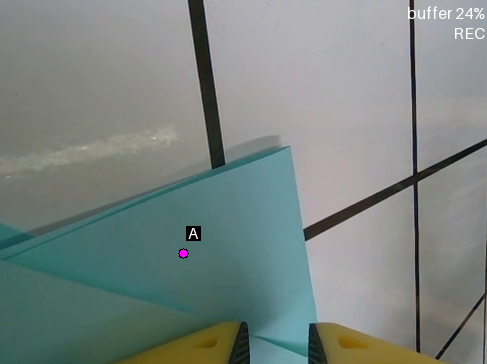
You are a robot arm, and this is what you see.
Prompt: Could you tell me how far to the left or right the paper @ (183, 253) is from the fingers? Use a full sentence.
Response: Relative to the jaws, the side-to-side position of the paper @ (183, 253) is 0.020 m left.

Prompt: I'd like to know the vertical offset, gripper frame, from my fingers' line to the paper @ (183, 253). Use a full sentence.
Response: In the wrist view, the vertical jog that puts the tool tip in line with the paper @ (183, 253) is 0.024 m up.

